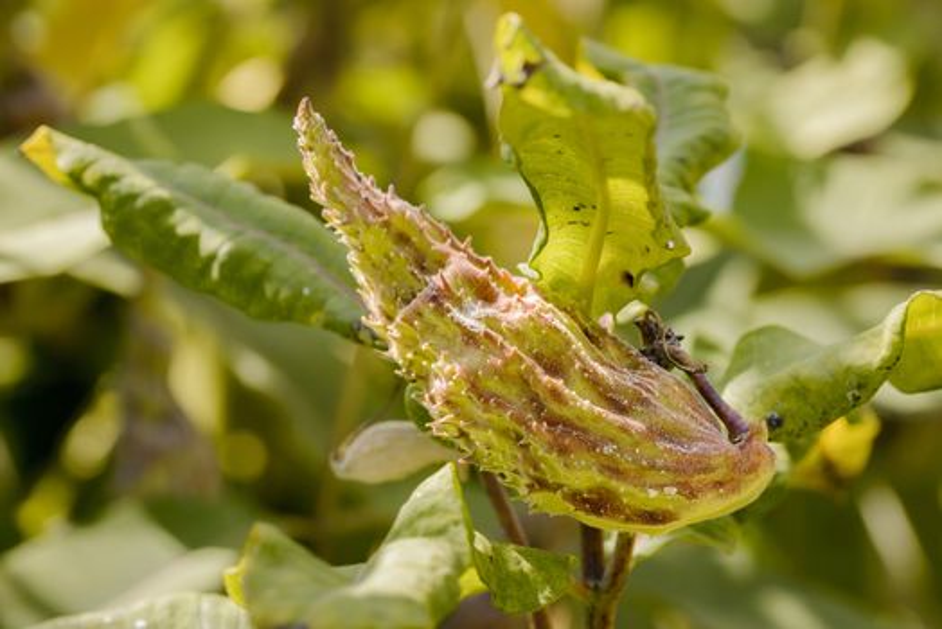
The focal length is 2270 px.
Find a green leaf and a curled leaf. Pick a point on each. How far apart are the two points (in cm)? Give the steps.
Green leaf: at (211, 232), depth ≈ 43.4 cm
Curled leaf: at (583, 173), depth ≈ 38.9 cm
Difference across the image ≈ 6.9 cm
Depth difference = 43.4 - 38.9 = 4.5 cm
Distance = √(difference across the image² + depth difference²) = √(6.9² + 4.5²) = 8.2 cm
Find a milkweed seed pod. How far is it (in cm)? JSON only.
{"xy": [529, 371], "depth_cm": 37.3}
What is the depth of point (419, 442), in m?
0.426
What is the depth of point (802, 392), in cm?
40.9
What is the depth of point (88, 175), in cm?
43.4
